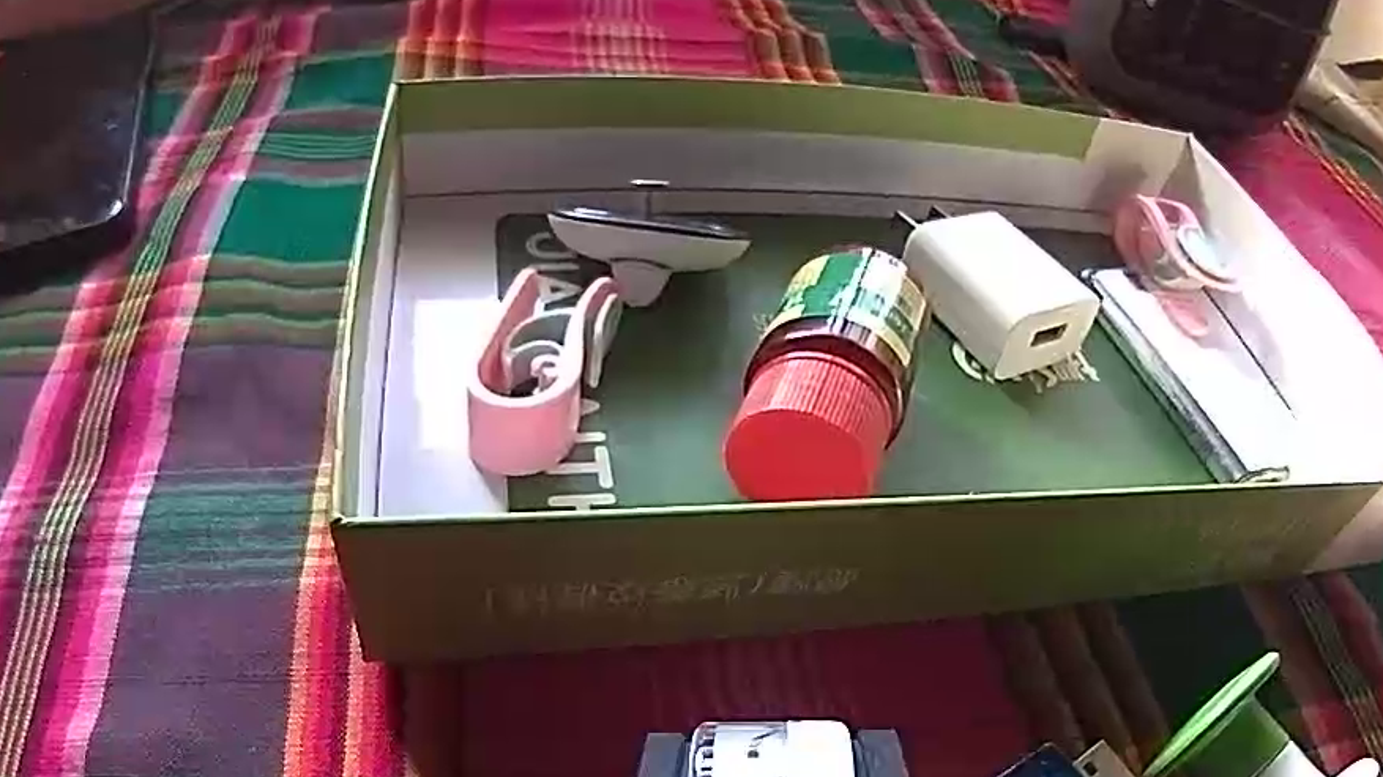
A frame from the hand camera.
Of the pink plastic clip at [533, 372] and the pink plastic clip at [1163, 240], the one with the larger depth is the pink plastic clip at [1163, 240].
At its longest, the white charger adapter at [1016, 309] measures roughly 4.8 centimetres.
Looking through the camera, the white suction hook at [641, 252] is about 20.6 centimetres away.
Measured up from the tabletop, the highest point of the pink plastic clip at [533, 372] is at 2.2 centimetres.
